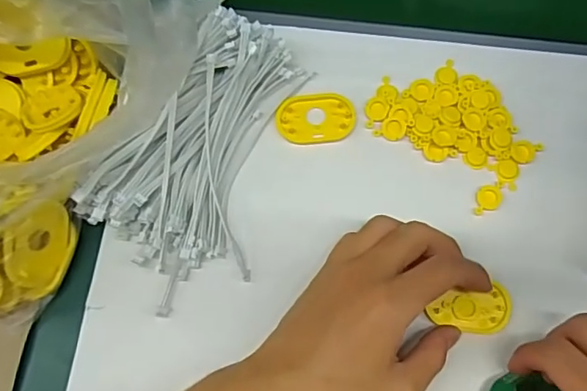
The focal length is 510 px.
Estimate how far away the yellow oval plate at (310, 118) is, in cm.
36.4
